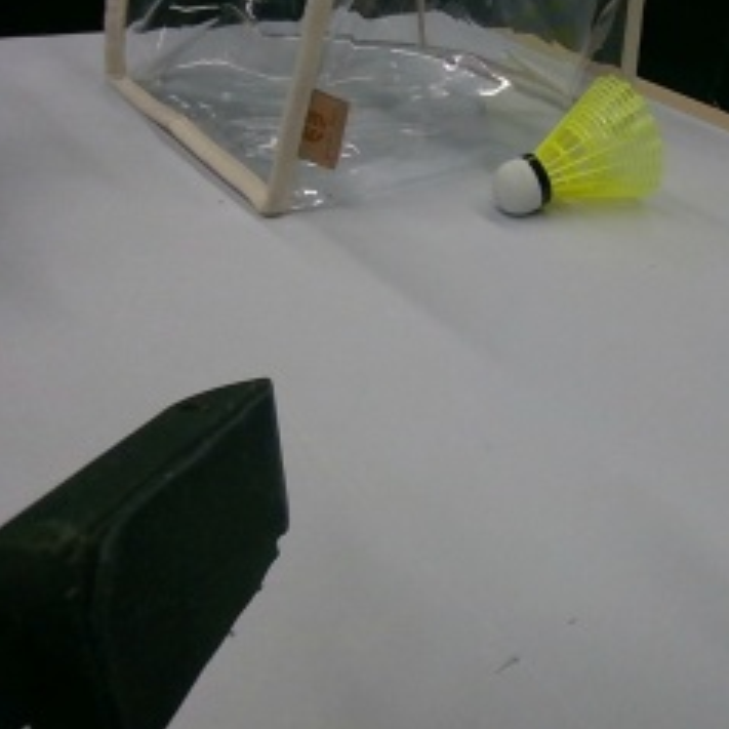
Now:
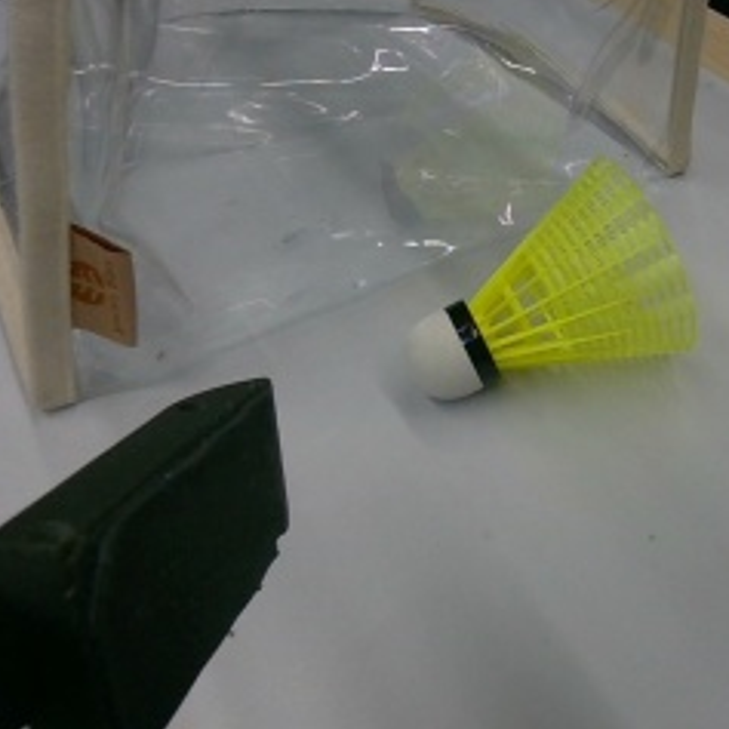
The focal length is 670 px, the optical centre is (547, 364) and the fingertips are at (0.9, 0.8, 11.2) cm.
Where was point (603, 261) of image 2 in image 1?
[611, 120]
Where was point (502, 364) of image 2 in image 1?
[554, 188]
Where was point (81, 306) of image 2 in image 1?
[306, 142]
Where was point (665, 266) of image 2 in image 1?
[646, 120]
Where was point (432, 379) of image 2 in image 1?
[513, 196]
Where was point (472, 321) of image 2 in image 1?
[537, 160]
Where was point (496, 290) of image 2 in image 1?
[548, 144]
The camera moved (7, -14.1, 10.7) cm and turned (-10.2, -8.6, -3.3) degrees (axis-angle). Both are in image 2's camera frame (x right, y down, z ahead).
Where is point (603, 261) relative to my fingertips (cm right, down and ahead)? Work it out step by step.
Match in image 1: (611, 120)
Lens distortion: small
Corrected for the turn = (611, 120) rotated by (10.2, 8.6, 3.3) degrees = (745, -28)
Parallax in y = -28 - 261 = -289 px
Pixels from centre = -28 - 364 = -392 px
Depth = (focal length · move down - pixels from centre · move ahead) / parallax = (670 · (-14.1) - (-392) · 10.7) / (-289) = (-9447 - (-4194.4)) / (-289) = -5252.6 / (-289) = 18.2 cm
Right of the camera = (x - centre x) · depth / focal length = (603 - 547) · 18.2 / 670 = 1.5 cm
Down from the camera = (y - centre y) · depth / focal length = (261 - 364) · 18.2 / 670 = -2.8 cm
Offset = (right, down, depth) - fingertips = (1.5, -2.8, 18.2) - (0.9, 0.8, 11.2) = (0.6, -3.6, 7.0) cm
Between the fingers? no
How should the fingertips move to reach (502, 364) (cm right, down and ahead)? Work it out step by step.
Match in image 1: (554, 188)
Lens distortion: small
Corrected for the turn = (554, 188) rotated by (10.2, 8.6, 3.3) degrees = (674, 53)
Parallax in y = 53 - 364 = -311 px
Pixels from centre = 53 - 364 = -311 px
Depth = (focal length · move down - pixels from centre · move ahead) / parallax = (670 · (-14.1) - (-311) · 10.7) / (-311) = (-9447 - (-3327.7)) / (-311) = -6119.3 / (-311) = 19.7 cm
Right of the camera = (x - centre x) · depth / focal length = (502 - 547) · 19.7 / 670 = -1.3 cm
Down from the camera = (y - centre y) · depth / focal length = (364 - 364) · 19.7 / 670 = 0.0 cm
Offset = (right, down, depth) - fingertips = (-1.3, 0.0, 19.7) - (0.9, 0.8, 11.2) = (-2.2, -0.8, 8.5) cm
Between the fingers? no
